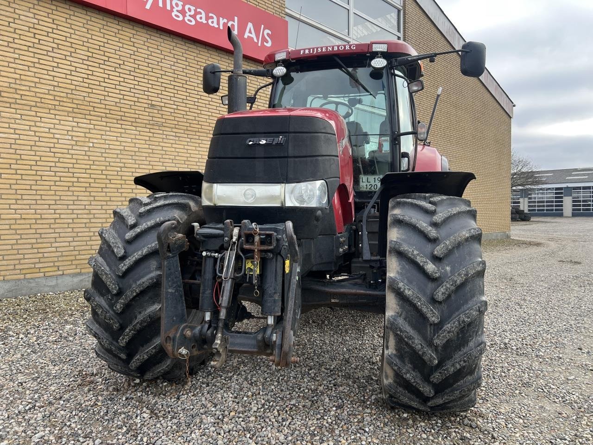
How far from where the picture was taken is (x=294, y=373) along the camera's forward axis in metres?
3.01

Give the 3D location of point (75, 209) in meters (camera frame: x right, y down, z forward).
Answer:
(-3.10, -0.18, 5.66)

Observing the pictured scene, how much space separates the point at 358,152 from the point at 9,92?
4.46 meters

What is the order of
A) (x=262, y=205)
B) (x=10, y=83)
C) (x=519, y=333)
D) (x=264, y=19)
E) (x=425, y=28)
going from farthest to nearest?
(x=425, y=28) → (x=264, y=19) → (x=10, y=83) → (x=519, y=333) → (x=262, y=205)

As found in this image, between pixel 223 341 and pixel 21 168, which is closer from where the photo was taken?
pixel 223 341

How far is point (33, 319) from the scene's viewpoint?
14.6 feet

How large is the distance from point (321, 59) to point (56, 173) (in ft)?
13.2

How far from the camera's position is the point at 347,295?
9.23 feet

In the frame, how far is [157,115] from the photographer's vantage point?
6566 mm

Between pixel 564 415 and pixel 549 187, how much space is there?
47219 millimetres

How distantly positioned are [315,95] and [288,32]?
577cm

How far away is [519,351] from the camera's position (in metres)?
3.71

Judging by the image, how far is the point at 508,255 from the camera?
1142 cm

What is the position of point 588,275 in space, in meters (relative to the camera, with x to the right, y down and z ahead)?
(5.76, 1.05, 7.98)

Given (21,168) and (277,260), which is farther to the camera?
(21,168)

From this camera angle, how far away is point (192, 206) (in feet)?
9.22

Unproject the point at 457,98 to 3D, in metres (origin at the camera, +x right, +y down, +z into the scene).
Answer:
(5.69, -4.39, 14.26)

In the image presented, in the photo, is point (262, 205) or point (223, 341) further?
point (262, 205)

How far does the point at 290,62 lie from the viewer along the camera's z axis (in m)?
3.64

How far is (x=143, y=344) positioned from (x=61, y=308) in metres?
3.06

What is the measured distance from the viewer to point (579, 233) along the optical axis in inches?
786

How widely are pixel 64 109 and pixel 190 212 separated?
392 cm

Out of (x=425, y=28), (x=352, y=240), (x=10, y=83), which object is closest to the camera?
(x=352, y=240)
